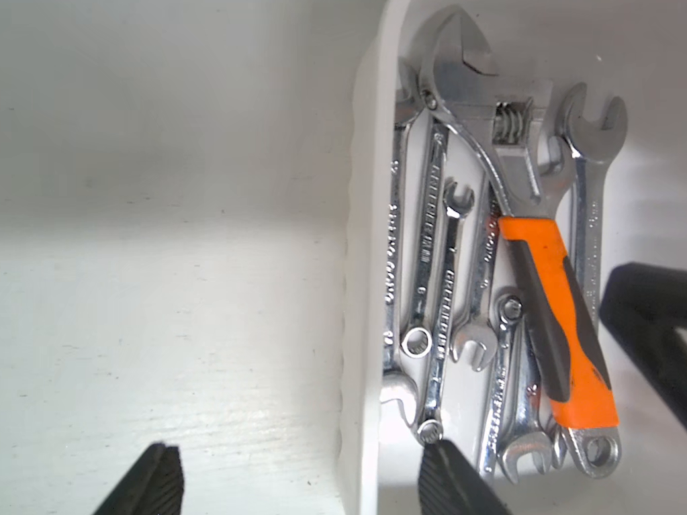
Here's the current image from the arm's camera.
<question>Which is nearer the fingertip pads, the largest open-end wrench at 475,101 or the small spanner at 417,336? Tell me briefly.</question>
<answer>It's the small spanner that's closer.</answer>
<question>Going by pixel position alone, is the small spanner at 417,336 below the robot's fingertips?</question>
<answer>No.</answer>
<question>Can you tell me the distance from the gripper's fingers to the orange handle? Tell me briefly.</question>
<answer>15.3 centimetres.</answer>
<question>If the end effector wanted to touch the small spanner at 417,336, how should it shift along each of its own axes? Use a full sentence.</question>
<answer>It's 5.0 centimetres right, 5.3 centimetres down and 9.5 centimetres forward in the gripper's frame.</answer>
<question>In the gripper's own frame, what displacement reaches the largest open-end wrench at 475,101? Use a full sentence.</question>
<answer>Move the gripper 7.7 centimetres right, 3.5 centimetres up and 14.0 centimetres forward.</answer>
